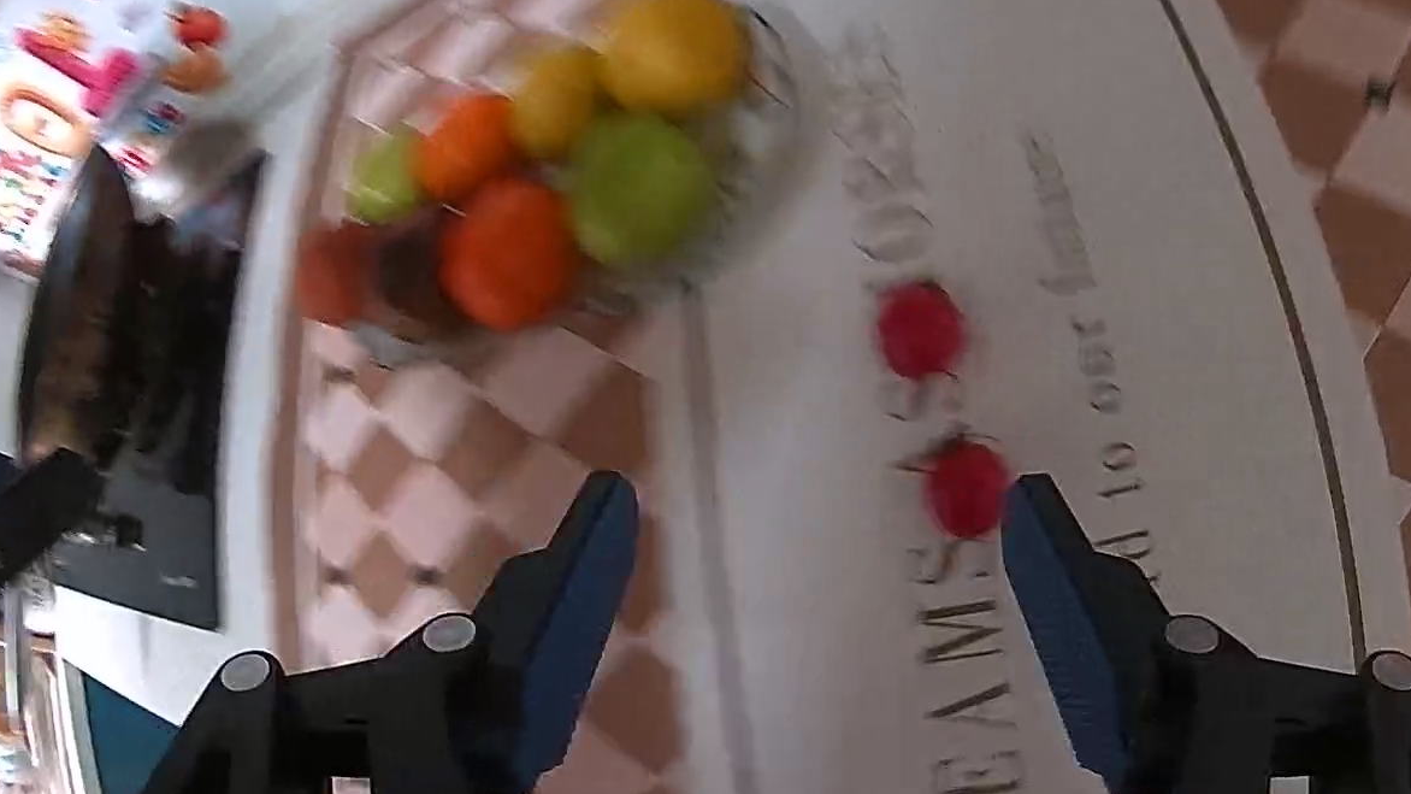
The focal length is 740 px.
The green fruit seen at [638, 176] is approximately 56 mm in width.
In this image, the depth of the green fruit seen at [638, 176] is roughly 266 mm.
